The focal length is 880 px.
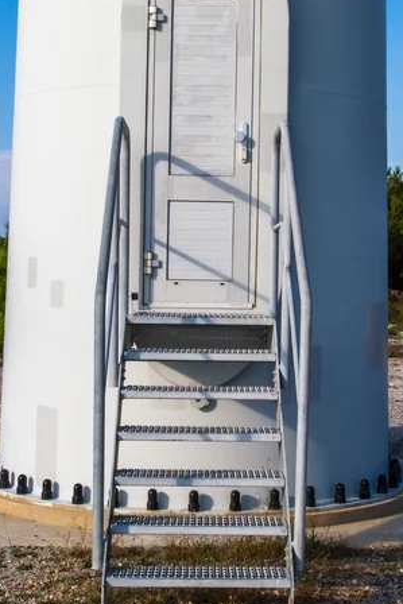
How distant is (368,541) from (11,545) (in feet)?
7.31

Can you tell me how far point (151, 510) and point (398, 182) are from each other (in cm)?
2361

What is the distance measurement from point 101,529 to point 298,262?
1694 mm

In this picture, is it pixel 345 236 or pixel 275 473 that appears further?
pixel 345 236

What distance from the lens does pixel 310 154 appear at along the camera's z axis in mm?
5996

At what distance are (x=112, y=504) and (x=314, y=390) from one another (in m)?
2.03

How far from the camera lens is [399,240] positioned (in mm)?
26024

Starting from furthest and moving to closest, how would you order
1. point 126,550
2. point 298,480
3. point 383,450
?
1. point 383,450
2. point 126,550
3. point 298,480

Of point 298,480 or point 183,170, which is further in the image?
point 183,170

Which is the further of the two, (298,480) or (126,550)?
(126,550)

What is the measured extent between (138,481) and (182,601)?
0.63 meters

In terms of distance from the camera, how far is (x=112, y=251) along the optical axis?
5.74 meters

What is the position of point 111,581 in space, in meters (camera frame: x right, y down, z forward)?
(-0.42, 1.31, 4.22)

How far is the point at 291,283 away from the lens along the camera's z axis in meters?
5.80

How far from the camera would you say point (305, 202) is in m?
5.97

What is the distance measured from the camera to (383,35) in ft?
21.3

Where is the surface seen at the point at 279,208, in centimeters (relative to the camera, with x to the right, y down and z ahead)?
(51, -61, 569)

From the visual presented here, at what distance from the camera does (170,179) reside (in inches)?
223

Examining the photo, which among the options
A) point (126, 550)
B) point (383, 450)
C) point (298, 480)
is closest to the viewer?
point (298, 480)

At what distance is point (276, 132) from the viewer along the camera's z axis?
565 cm

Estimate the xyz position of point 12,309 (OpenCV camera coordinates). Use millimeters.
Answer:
(-1394, 53, 6577)

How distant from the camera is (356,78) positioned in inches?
244

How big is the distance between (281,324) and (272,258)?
427 mm
